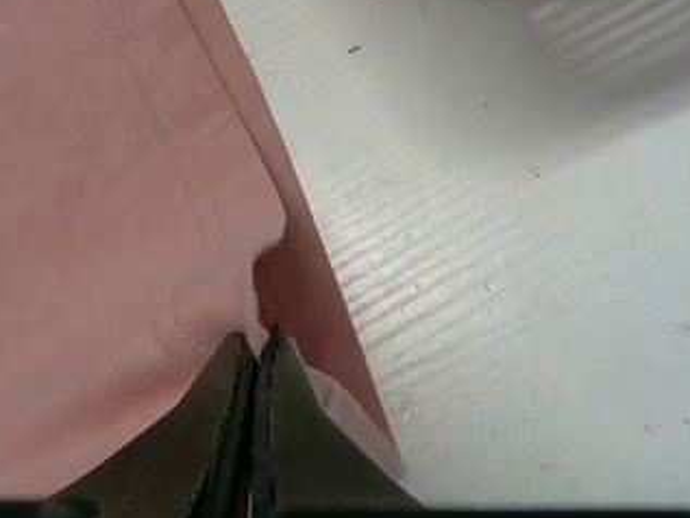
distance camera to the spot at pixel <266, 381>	120 mm.
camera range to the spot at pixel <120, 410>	263 mm.
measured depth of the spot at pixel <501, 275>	270 mm.
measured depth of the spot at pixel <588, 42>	287 mm.
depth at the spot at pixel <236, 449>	97 mm.
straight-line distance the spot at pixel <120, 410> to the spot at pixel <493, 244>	128 mm.
